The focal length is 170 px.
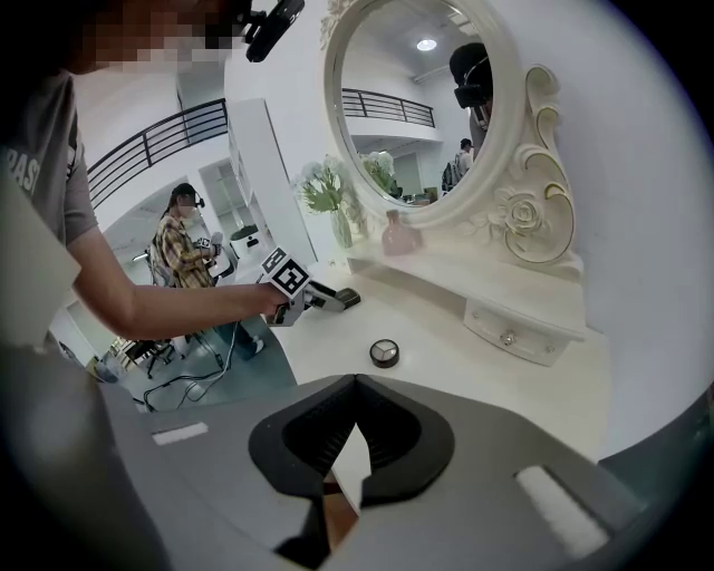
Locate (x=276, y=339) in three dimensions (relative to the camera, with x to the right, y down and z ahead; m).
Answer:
(-0.852, 0.559, 1.618)

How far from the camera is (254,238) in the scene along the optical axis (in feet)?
6.813

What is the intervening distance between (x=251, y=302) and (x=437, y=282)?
34.8 centimetres

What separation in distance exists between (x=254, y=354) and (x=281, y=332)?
1.451 m

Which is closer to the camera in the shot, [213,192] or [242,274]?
[242,274]

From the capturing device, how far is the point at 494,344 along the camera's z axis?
224 mm

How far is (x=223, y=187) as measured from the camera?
2904 millimetres

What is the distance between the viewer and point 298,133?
0.609 metres

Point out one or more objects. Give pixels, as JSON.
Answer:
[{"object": "white wall", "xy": [625, 202]}]

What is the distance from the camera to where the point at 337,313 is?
16.54 inches

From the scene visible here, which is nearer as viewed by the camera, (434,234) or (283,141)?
(434,234)

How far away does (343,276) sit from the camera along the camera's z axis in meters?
0.598

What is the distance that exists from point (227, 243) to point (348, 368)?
2.953 metres

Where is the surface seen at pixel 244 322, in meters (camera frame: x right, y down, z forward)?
(-1.555, 0.506, 2.047)

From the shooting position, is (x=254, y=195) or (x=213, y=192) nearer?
(x=254, y=195)

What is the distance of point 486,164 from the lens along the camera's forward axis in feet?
0.654

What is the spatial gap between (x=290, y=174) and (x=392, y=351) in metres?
1.206

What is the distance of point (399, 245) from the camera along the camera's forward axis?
0.397 meters
